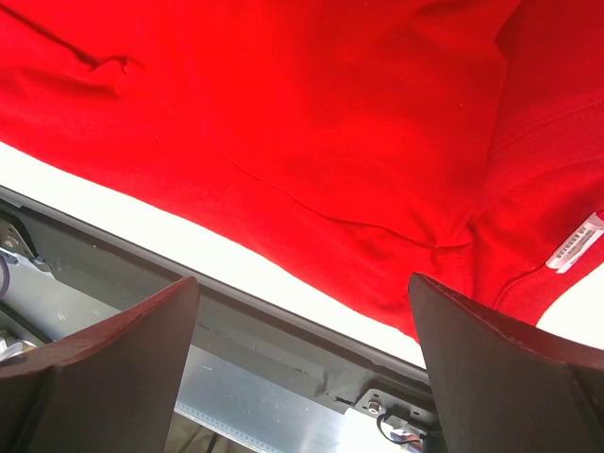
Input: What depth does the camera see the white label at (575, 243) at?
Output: Depth: 165 millimeters.
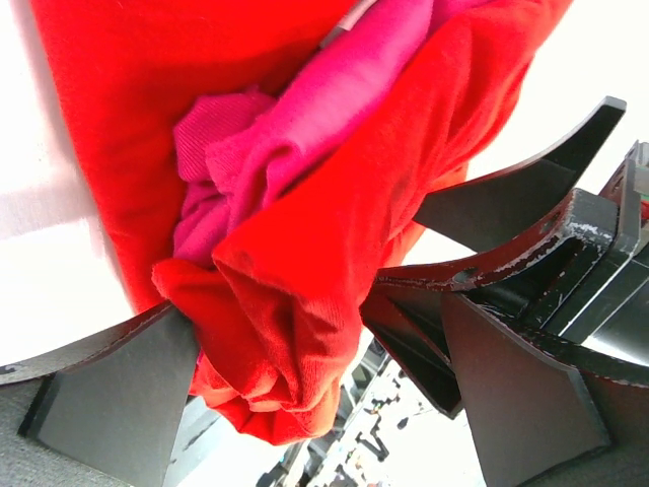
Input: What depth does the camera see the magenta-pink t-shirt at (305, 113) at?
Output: Depth: 89 millimeters.
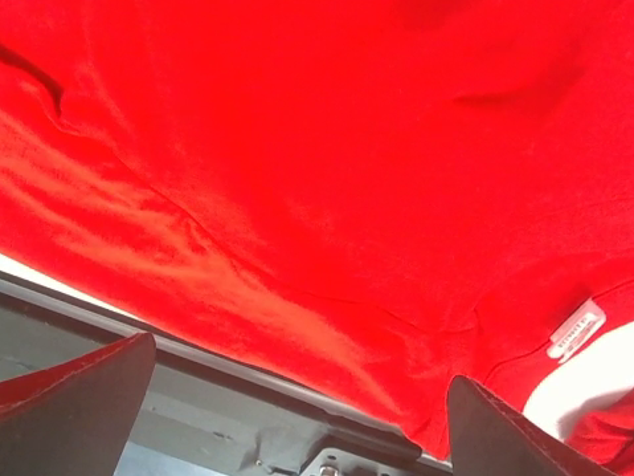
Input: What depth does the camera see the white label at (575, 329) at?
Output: Depth: 255 millimeters.
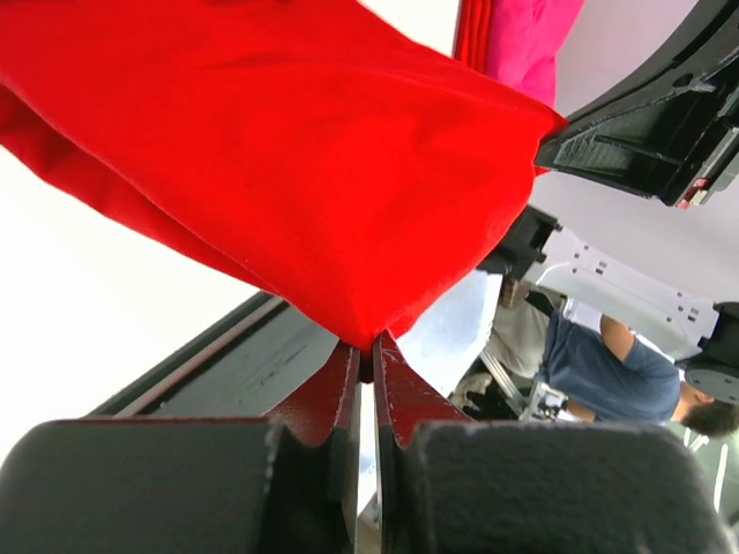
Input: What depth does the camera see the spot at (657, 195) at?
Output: Depth: 270 millimeters.
